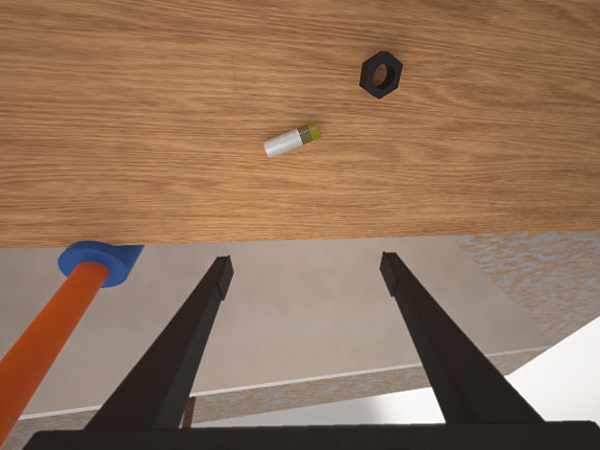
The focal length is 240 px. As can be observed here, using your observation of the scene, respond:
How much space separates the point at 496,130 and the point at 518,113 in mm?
31

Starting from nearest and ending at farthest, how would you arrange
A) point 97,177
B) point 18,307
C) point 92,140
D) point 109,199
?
point 92,140 < point 97,177 < point 109,199 < point 18,307

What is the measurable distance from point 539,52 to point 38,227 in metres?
0.688

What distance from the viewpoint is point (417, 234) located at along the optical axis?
17.59 inches

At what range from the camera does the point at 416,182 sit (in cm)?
37.3

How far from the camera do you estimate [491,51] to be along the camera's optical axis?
27.2 cm

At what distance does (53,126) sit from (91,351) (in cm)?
53.7

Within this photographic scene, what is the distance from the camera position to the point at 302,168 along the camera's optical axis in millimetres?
331

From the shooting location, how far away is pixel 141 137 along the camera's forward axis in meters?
0.279

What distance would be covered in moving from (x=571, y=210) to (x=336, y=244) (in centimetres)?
61.2

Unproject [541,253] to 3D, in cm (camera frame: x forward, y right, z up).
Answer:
(203.5, 211.0, -24.7)

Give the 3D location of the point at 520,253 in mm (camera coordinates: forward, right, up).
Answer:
(1992, 1891, -241)

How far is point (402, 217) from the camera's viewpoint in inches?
16.36

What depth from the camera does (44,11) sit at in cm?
20.7

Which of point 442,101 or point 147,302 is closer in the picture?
point 442,101

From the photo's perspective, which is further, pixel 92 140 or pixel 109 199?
pixel 109 199

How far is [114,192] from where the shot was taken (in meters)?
0.316
